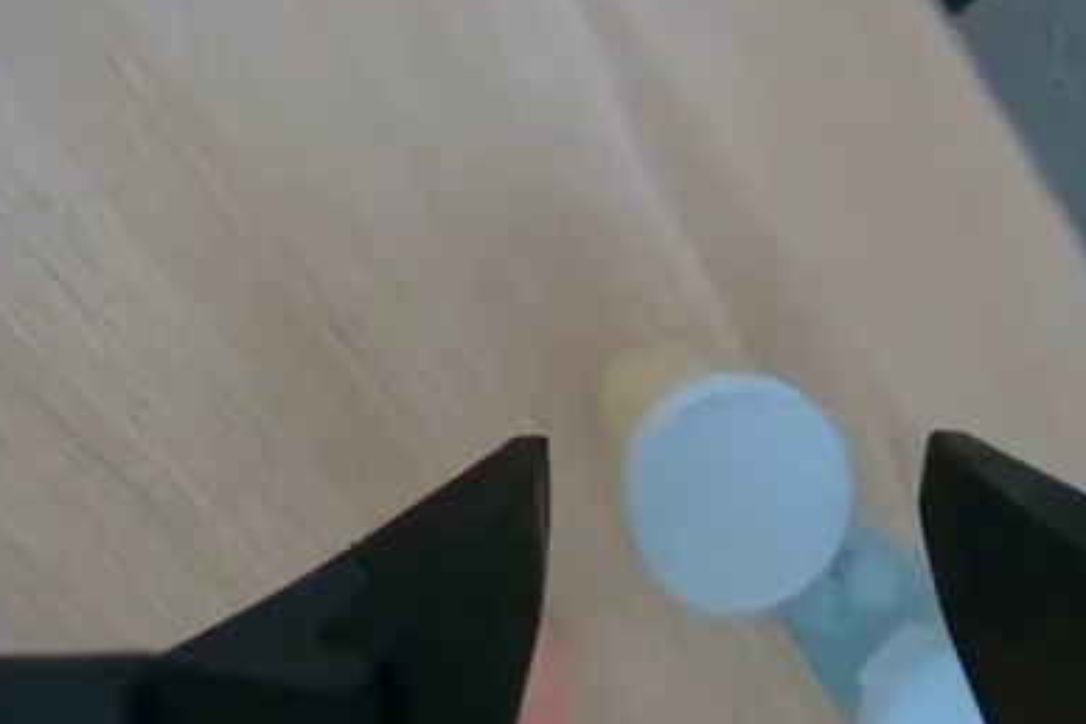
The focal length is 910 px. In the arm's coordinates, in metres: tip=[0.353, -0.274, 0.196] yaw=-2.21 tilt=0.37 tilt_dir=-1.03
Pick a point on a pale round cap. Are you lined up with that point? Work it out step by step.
Pale round cap: pixel (739, 492)
Where the gripper would land: (706, 453)
Offset right in the picture ~ 0.004 m
Offset up in the picture ~ -0.006 m
Picture right, in the arm's axes = (cos(yaw), sin(yaw)) = (cos(-2.21), sin(-2.21)) = (-0.597, -0.803)
Picture up, in the arm's axes = (-sin(yaw), cos(yaw)) = (0.803, -0.597)
Move = offset right * picture right + offset up * picture up = 0.004 * (-0.597, -0.803) + (-0.006) * (0.803, -0.597) = (-0.007, 0.000) m
New position = tip + move = (0.353, -0.274) + (-0.007, 0.000) = (0.346, -0.274) m
Length of the move = sqrt((-0.007)**2 + 0.000**2) = 0.007 m
Lined up (within 0.02 m)? 0.007 < 0.02, so yes
